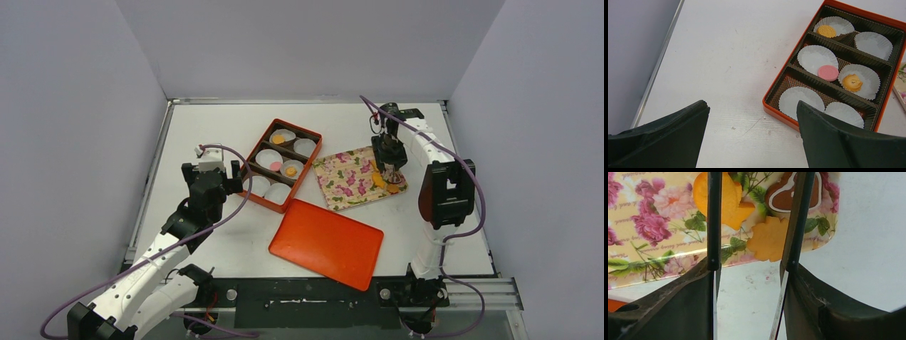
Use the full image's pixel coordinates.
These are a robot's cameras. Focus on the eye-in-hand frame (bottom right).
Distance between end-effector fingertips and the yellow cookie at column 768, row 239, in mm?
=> 69 millimetres
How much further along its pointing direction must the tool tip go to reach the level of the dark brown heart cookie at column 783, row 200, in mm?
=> 64 millimetres
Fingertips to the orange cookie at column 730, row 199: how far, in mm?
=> 57 millimetres
